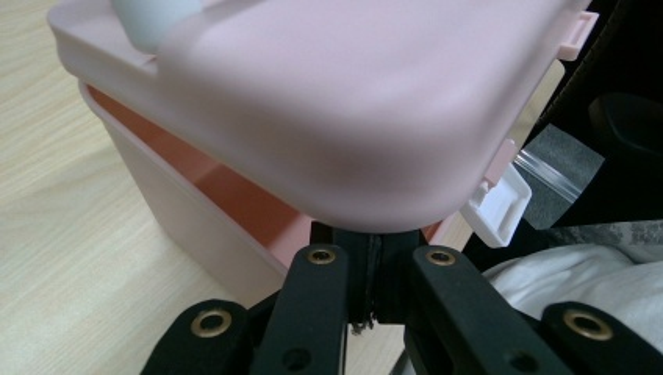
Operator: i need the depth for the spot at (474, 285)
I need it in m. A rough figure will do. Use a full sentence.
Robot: The range from the camera to the spot at (474, 285) is 0.06 meters.
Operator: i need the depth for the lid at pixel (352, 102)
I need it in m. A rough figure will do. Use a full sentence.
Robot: The range from the camera to the lid at pixel (352, 102) is 0.07 meters.
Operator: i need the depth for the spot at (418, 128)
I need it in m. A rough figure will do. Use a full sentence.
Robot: The range from the camera to the spot at (418, 128) is 0.07 meters.
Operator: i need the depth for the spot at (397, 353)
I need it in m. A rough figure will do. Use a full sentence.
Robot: The range from the camera to the spot at (397, 353) is 0.23 meters.
